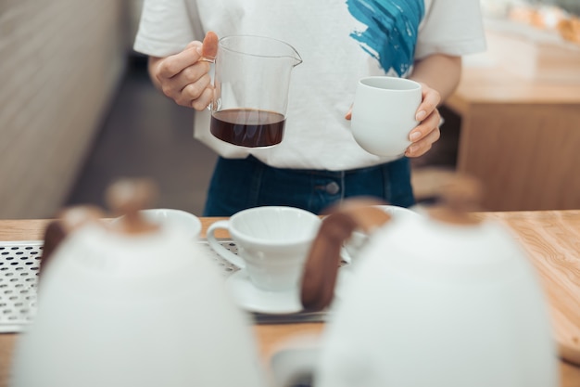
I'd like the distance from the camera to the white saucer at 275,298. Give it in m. 1.058 m
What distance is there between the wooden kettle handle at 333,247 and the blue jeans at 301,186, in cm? 62.2 cm
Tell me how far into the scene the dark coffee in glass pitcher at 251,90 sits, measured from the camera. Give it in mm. 1259 mm
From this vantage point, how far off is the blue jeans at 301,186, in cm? 149.4 cm
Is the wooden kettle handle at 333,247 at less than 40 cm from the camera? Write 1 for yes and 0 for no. 0
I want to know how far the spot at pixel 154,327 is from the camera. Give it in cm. 77.7 cm
